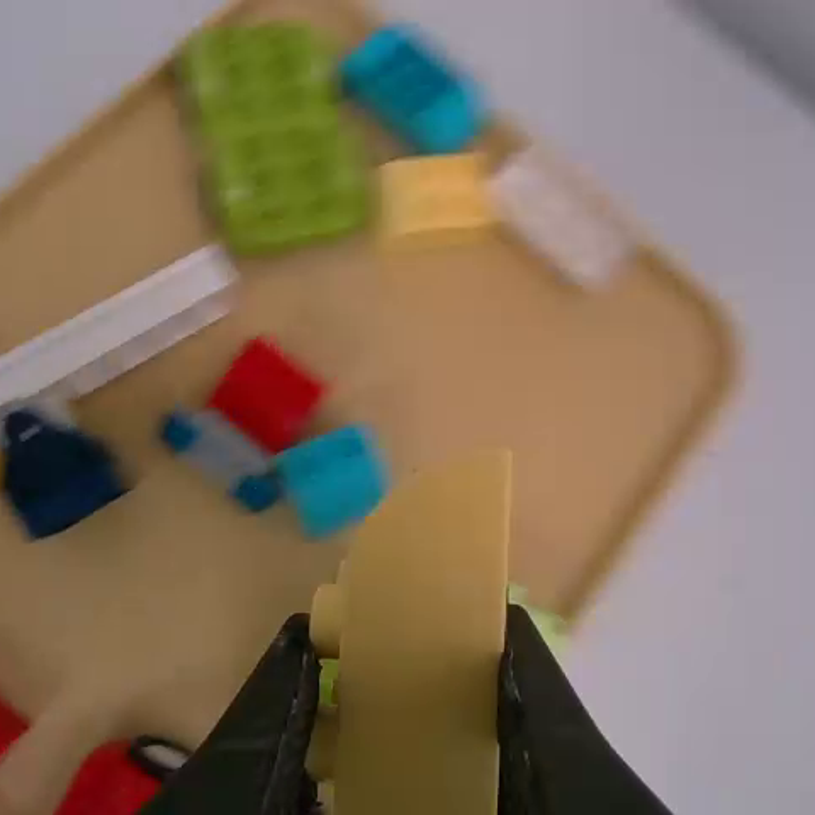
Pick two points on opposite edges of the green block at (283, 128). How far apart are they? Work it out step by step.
Physical span ≈ 5.5 cm
Edges: (204, 150), (339, 114)
Apparent span = √((339 - 204)² + (150 - 114)²) = 140 px
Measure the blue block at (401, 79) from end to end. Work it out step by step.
Physical span ≈ 5.9 cm
Edges: (362, 44), (469, 141)
Apparent span = √((469 - 362)² + (141 - 44)²) = 144 px
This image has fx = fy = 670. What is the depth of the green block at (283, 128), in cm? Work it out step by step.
Depth = focal length · physical span / apparent span = 670 · 5.5 / 140 = 26.3 cm
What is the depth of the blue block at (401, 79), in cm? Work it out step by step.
Depth = focal length · physical span / apparent span = 670 · 5.9 / 144 = 27.5 cm
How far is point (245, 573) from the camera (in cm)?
24.1
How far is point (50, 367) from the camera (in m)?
0.206
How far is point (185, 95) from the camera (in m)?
0.274
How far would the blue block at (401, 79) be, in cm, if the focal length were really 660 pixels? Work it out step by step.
Depth = focal length · physical span / apparent span = 660 · 5.9 / 144 = 27.0 cm
